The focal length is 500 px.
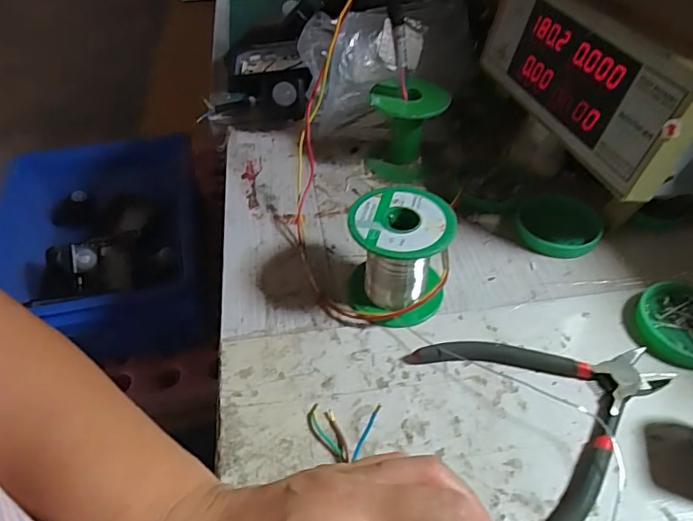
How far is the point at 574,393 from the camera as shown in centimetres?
31.1

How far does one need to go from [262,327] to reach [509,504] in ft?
0.61

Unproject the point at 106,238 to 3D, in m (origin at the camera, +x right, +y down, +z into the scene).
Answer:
(-0.340, -0.031, 0.707)

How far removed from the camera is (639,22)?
1.205 ft

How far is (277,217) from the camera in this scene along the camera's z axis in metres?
0.43

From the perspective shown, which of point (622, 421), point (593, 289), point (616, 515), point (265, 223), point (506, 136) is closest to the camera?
point (616, 515)

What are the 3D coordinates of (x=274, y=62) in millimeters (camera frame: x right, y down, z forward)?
(-80, -221, 558)

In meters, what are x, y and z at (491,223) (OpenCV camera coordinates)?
(0.120, -0.030, 0.413)

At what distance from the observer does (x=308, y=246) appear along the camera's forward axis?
40.2cm

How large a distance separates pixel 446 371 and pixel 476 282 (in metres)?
0.08

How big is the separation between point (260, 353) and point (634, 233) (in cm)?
30.9

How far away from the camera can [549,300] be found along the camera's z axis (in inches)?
14.28

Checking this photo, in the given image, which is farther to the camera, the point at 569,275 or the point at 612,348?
the point at 569,275

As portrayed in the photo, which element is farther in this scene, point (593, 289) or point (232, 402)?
point (593, 289)

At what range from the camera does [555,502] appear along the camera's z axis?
10.49 inches

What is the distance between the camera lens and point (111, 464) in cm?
21.7

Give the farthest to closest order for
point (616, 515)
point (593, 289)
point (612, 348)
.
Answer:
point (593, 289) → point (612, 348) → point (616, 515)

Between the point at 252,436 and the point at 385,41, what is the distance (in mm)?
385

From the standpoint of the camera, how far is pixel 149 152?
30.76 inches

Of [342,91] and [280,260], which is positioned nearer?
[280,260]

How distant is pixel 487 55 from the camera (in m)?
0.47

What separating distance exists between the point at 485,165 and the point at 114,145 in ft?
1.91

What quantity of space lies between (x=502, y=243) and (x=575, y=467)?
182 millimetres
